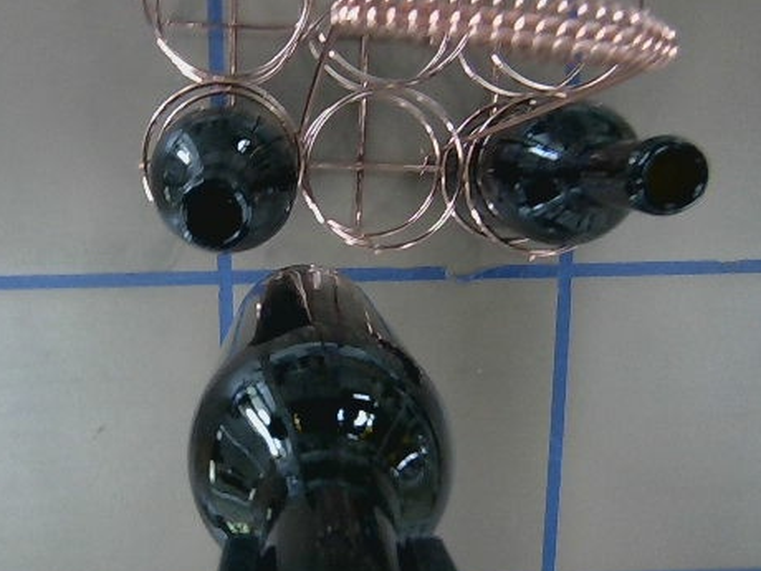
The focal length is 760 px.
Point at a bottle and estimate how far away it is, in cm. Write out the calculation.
Location: (559, 177)
Edge pixels: (566, 107), (606, 232)
Apparent size = √((606 − 566)² + (232 − 107)²) = 131 px
Real size ≈ 6.4 cm
Depth = focal length × real size / apparent size = 760 × 6.4 / 131 = 37.1 cm
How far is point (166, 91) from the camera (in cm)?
50.2
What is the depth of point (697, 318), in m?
0.537
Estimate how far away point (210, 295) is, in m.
0.529
